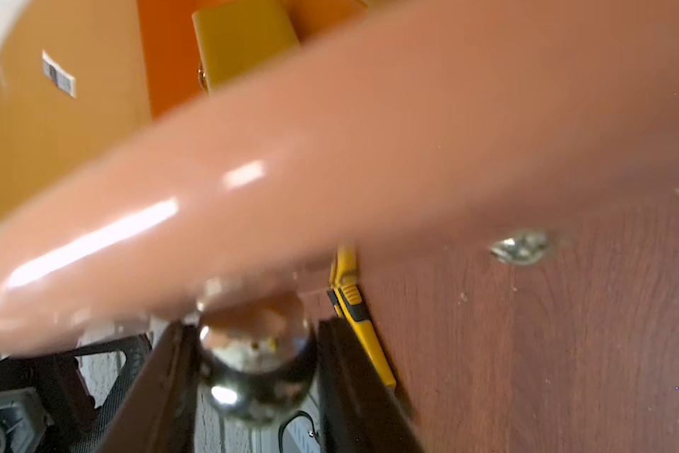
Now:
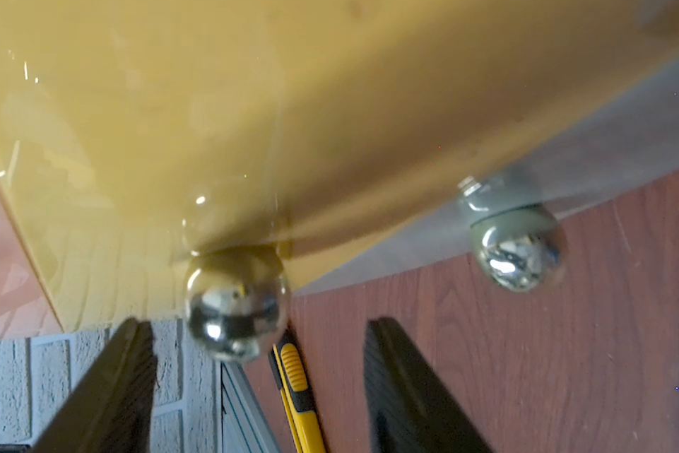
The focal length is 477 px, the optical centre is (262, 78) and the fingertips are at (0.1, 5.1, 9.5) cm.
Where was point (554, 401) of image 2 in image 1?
[644, 285]
